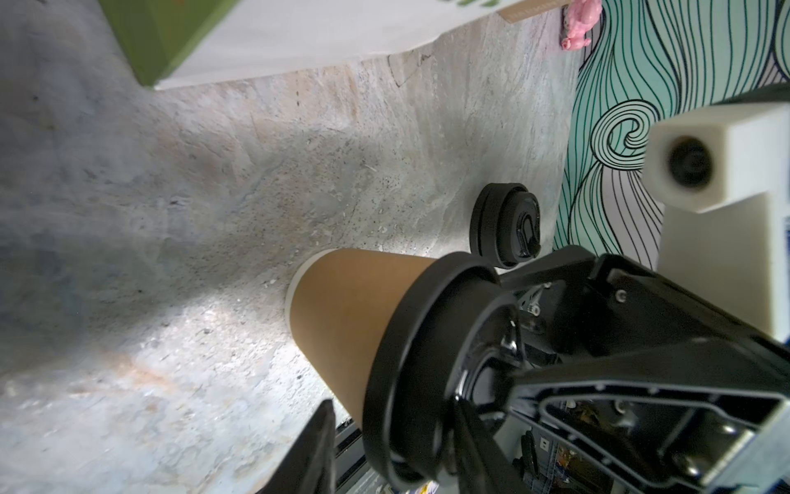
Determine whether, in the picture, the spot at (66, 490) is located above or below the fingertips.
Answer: below
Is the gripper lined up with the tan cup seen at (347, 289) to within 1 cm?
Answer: no
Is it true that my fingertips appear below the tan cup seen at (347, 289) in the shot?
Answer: yes
